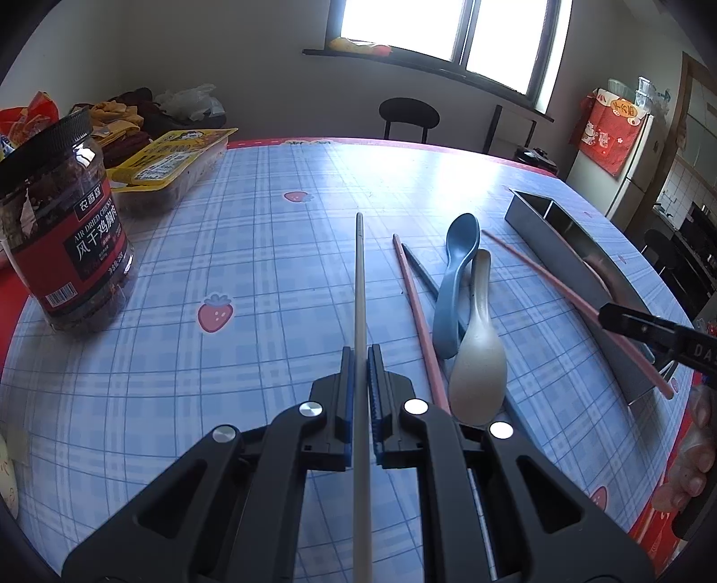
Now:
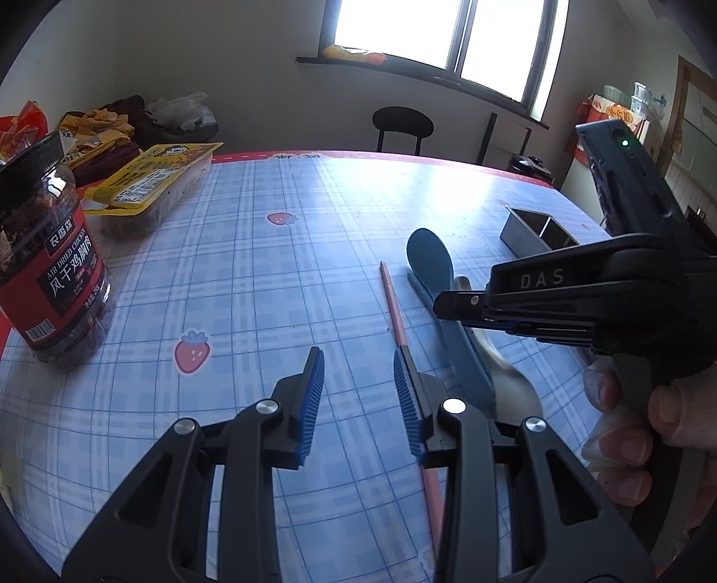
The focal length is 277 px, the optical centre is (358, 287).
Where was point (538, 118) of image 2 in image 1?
[543, 110]
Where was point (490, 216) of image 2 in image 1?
[495, 200]
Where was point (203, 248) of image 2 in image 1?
[223, 223]
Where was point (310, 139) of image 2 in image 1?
[317, 129]
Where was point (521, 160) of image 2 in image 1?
[526, 152]
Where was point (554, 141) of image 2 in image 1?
[558, 133]
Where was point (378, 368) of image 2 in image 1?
[393, 327]
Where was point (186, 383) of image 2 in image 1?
[208, 341]
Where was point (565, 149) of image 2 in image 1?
[570, 141]
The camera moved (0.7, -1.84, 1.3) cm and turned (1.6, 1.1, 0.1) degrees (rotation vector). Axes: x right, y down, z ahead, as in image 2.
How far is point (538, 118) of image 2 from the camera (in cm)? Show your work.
Match in image 1: (543, 110)
Lens distortion: too large to triangulate
Depth ≈ 125.0 cm
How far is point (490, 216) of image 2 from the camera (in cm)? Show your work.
Match in image 1: (495, 200)
Lens distortion: too large to triangulate
Depth ≈ 34.5 cm
